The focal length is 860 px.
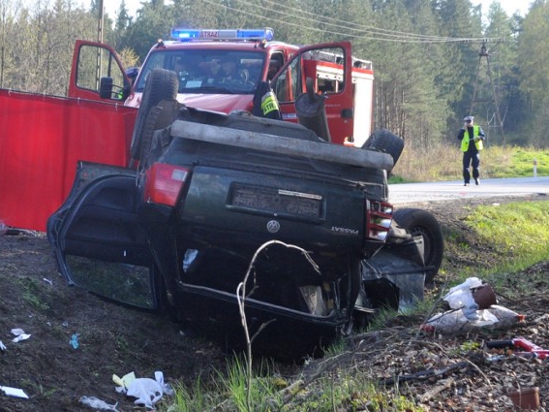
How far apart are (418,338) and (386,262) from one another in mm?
2442

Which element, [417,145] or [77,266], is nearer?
[77,266]

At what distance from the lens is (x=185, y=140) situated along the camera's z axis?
5.73 meters

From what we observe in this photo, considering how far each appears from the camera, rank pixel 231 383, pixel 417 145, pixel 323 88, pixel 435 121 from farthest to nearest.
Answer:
pixel 435 121 → pixel 417 145 → pixel 323 88 → pixel 231 383

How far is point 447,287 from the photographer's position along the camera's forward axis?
28.5ft

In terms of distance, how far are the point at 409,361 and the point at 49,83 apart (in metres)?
32.4

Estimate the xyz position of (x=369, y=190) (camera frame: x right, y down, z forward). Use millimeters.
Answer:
(656, -107, 5950)

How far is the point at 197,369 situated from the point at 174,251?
0.93 m

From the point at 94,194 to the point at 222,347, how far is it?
163 centimetres

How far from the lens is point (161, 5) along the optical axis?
66.3 metres

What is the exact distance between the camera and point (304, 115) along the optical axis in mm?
7552

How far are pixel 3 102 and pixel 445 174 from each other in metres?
28.8

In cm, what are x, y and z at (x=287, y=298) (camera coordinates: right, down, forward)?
(9, 65, 611)

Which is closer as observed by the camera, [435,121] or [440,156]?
[440,156]

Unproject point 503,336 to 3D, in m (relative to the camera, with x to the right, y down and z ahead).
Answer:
(1.33, 0.76, 5.00)

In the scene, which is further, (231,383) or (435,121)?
(435,121)

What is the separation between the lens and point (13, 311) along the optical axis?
18.8 ft

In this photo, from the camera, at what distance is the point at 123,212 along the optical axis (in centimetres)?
702

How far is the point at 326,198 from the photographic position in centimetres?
574

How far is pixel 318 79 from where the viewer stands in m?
11.3

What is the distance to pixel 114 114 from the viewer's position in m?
9.35

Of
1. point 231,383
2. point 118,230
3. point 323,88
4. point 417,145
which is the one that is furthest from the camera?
point 417,145

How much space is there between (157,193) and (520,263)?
17.5 ft
